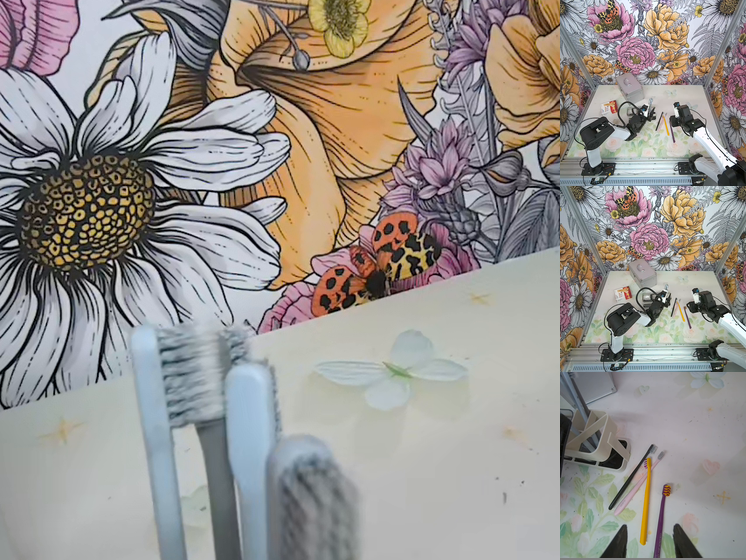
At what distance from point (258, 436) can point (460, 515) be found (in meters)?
0.249

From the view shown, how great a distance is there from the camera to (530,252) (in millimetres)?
675

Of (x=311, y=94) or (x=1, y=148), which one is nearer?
(x=1, y=148)

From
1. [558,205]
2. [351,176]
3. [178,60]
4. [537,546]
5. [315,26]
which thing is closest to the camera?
[537,546]

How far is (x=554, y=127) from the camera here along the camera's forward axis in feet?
2.052

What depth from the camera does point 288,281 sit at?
55.4 centimetres

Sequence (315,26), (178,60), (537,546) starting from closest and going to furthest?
(537,546) < (178,60) < (315,26)

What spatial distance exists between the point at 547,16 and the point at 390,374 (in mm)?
385

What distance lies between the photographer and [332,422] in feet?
1.347

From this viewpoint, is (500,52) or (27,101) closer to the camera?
(27,101)

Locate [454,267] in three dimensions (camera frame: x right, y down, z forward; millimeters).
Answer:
(194, -13, 631)

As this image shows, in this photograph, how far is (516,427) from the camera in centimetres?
38.4

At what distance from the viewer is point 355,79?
1.694ft

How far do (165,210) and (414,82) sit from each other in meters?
0.251

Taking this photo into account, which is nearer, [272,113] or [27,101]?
[27,101]

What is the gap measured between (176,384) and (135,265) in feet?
1.268

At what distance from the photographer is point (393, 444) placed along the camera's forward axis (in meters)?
0.383

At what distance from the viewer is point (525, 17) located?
56.6cm

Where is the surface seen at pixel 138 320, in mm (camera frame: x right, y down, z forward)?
(-116, 32, 507)

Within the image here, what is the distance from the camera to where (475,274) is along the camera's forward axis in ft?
1.989

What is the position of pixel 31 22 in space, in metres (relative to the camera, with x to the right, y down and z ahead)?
(-0.163, -0.160, 0.416)

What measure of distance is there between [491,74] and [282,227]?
0.255m

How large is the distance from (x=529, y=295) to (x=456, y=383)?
169mm
